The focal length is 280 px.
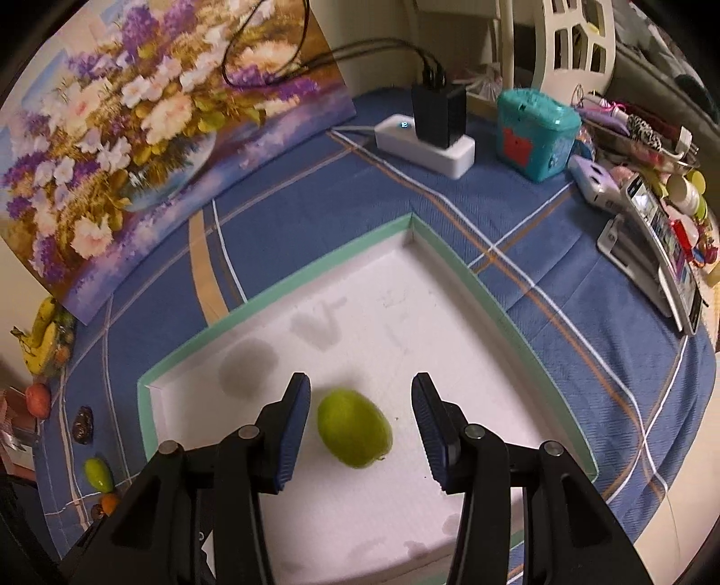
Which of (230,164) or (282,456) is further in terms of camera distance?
(230,164)

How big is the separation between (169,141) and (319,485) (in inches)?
15.88

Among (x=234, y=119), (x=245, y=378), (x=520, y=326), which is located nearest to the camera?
(x=520, y=326)

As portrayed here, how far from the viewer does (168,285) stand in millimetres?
267

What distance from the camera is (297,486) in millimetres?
156

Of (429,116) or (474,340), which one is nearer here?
(474,340)

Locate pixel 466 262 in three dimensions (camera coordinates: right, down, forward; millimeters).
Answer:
(84, -37, 203)

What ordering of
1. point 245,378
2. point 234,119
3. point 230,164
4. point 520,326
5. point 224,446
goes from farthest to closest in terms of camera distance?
point 230,164 → point 234,119 → point 245,378 → point 520,326 → point 224,446

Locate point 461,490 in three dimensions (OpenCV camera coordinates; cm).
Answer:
(3.0, 5.2, 6.3)

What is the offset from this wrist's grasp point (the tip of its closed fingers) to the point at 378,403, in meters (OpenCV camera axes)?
(0.011, 0.025, 0.042)

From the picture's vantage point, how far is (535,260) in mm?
190

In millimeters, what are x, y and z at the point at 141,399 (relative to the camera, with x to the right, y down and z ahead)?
(-195, 81, 181)

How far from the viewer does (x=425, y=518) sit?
0.432 feet

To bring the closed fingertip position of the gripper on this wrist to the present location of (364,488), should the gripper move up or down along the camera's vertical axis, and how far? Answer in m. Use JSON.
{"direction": "down", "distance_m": 0.076}

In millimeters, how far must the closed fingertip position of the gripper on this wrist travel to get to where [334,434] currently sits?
31

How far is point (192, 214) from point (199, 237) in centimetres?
6.8

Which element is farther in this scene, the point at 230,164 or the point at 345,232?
the point at 230,164

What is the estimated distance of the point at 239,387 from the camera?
19.6cm

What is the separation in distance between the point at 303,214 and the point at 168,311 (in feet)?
0.593

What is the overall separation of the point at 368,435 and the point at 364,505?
61mm

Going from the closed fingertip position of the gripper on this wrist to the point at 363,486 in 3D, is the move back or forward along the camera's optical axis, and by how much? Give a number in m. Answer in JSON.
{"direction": "forward", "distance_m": 0.020}

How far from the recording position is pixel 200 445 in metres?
0.180

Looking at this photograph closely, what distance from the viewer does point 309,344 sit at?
20.0 centimetres

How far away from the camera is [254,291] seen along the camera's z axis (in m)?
0.230

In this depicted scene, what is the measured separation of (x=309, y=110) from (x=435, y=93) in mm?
205

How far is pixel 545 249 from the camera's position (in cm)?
19.1

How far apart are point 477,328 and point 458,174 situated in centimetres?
16.5
